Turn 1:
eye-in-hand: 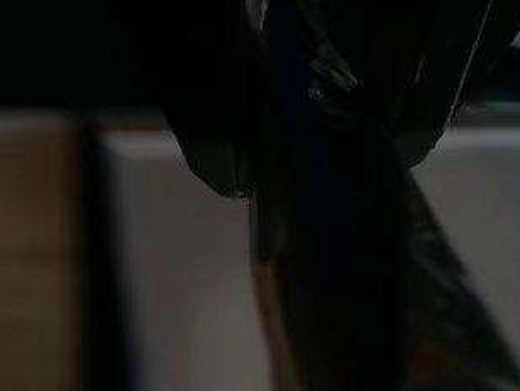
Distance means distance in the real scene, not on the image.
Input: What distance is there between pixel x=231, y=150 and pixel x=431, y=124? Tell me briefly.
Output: 2.5 centimetres
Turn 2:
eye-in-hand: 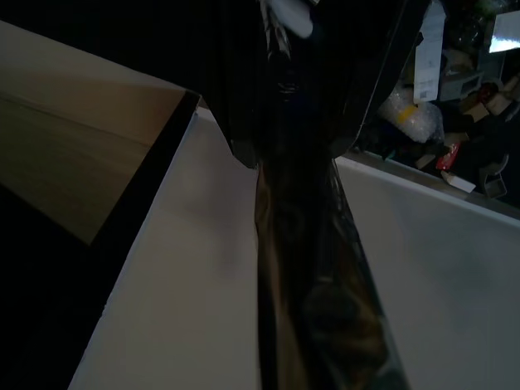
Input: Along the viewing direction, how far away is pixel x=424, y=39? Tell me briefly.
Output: 56.7 centimetres or so.
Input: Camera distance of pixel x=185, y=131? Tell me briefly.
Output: Close to 53.0 centimetres.
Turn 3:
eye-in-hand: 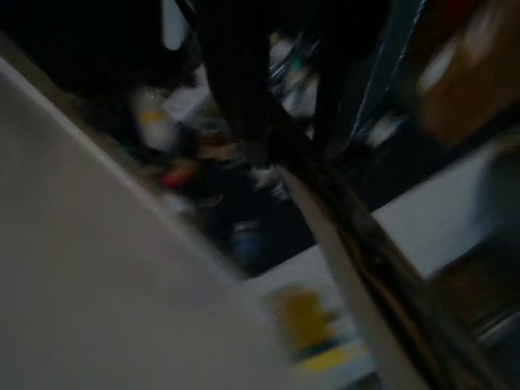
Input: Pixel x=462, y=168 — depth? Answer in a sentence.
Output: Pixel x=462, y=168 sits about 101.1 centimetres away.
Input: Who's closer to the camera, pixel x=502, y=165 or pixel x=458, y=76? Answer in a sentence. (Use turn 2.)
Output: It's pixel x=458, y=76.
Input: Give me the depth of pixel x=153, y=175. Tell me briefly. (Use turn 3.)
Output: 79.3 centimetres or so.
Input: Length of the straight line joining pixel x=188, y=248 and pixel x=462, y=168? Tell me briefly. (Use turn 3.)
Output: Close to 88.2 centimetres.
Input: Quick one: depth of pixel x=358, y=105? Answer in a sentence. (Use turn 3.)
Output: Pixel x=358, y=105 sits about 7.4 centimetres away.
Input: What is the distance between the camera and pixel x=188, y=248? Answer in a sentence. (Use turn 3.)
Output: I'd say 88.2 centimetres.
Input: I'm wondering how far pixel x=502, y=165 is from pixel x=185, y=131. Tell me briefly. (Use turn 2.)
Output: Straight line: 68.3 centimetres.
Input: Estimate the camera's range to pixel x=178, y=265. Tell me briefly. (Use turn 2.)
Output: 31.9 centimetres or so.
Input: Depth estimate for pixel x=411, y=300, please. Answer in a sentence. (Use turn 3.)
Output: I'd say 7.3 centimetres.
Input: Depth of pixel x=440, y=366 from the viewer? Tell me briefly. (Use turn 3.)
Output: Roughly 7.5 centimetres.
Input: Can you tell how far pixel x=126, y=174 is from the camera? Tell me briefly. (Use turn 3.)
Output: Estimated at 74.6 centimetres.
